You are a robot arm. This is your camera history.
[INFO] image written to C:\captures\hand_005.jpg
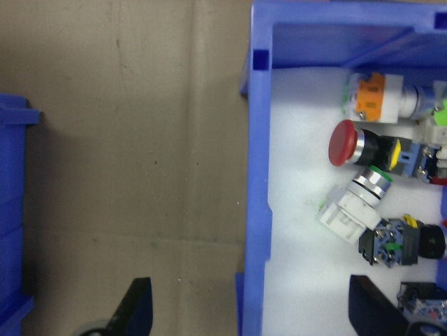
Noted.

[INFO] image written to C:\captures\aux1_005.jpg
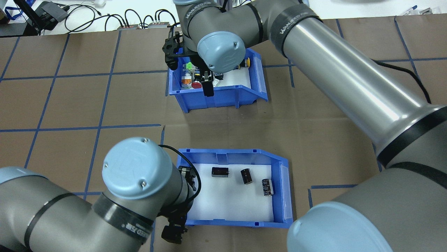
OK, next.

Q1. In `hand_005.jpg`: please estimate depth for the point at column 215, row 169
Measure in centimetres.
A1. 31.2cm

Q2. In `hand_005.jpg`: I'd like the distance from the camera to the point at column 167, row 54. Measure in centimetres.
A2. 29.8cm

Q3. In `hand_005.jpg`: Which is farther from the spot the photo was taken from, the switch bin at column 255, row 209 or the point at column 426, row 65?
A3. the point at column 426, row 65

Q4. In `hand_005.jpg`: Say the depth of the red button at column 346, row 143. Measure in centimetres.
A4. 26.6cm

